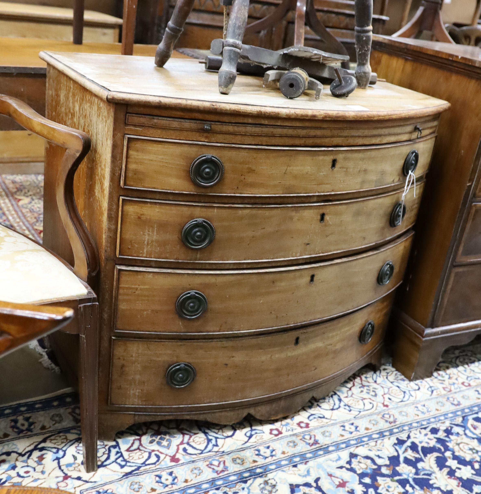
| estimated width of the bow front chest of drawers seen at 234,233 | 1.02 m |
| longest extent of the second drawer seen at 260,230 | 0.74 m |
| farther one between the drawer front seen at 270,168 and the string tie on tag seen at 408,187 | the string tie on tag |
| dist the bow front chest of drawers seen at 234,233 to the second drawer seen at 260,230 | 0.07 m |
